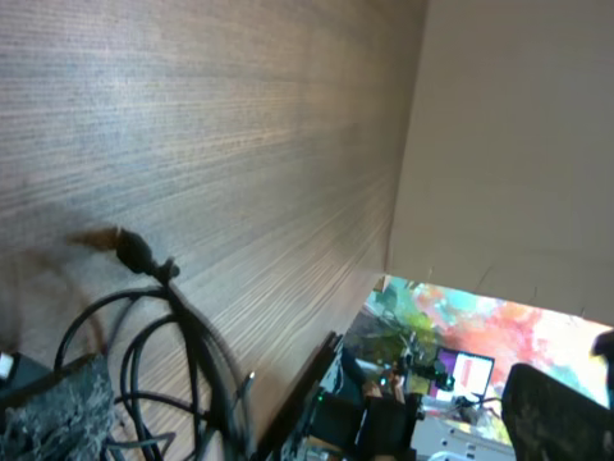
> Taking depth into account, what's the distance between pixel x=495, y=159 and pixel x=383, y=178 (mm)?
Somewhere around 267 millimetres.
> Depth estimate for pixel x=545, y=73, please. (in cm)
Somewhere near 79 centimetres.
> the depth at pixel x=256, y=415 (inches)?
Close to 18 inches.
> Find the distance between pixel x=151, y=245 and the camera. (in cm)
Looks like 24 centimetres.
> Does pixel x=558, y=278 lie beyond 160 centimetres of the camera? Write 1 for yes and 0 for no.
0
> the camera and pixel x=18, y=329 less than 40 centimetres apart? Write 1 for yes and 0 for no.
1
